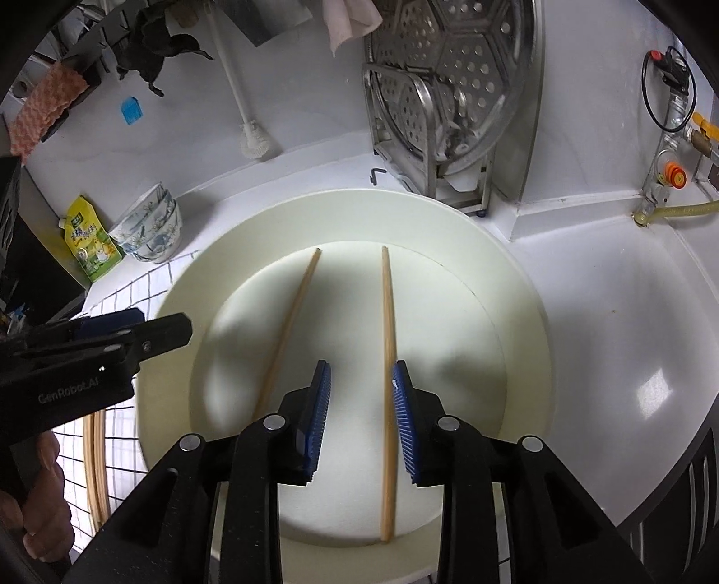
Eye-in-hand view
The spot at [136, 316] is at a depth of 0.152 m.
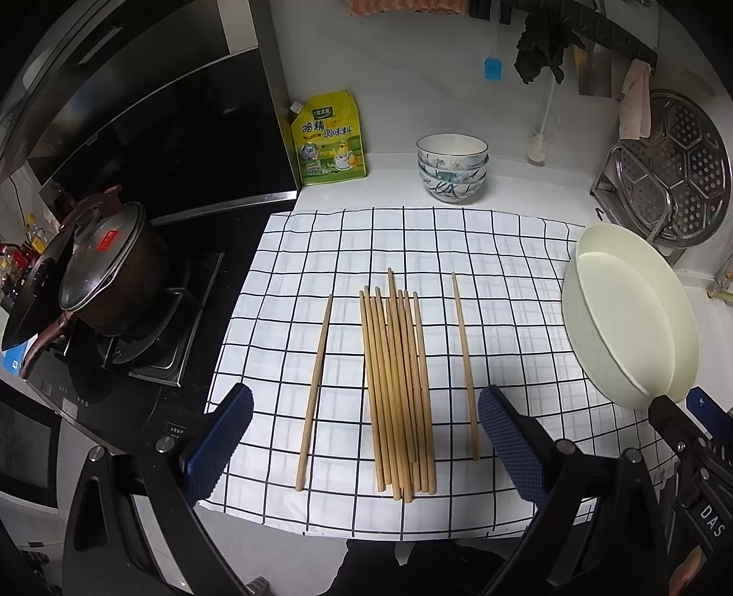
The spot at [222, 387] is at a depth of 0.298 m.
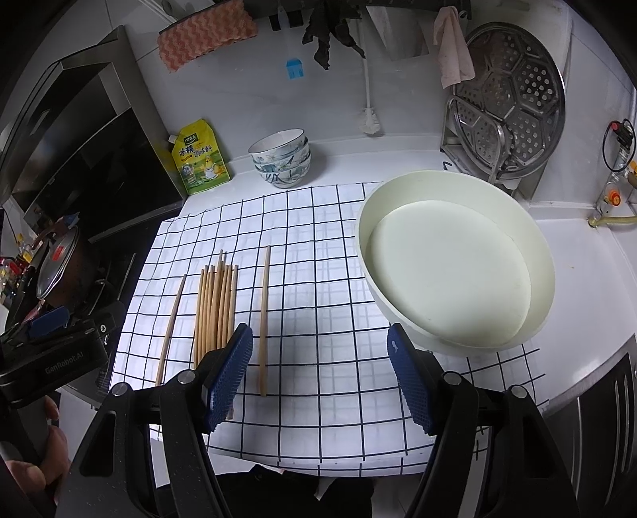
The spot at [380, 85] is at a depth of 0.406 m.
